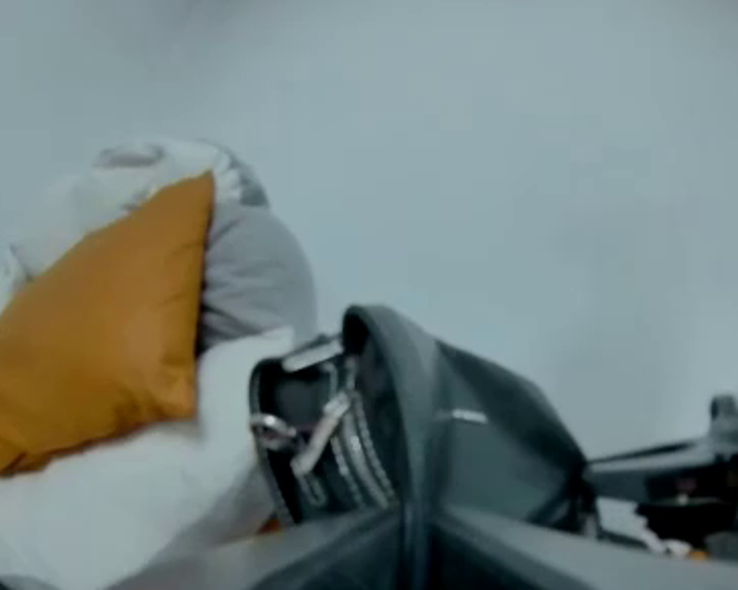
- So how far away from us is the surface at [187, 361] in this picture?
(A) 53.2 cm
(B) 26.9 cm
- (B)
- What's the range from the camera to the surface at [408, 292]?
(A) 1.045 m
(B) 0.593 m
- (B)
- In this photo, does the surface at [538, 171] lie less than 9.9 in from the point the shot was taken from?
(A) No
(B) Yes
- (A)
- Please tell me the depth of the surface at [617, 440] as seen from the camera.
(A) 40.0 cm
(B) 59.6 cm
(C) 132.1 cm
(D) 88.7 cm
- (A)
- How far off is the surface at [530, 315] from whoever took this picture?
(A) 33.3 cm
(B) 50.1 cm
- (B)
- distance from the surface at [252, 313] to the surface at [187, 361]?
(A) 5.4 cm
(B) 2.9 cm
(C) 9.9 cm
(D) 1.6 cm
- (C)
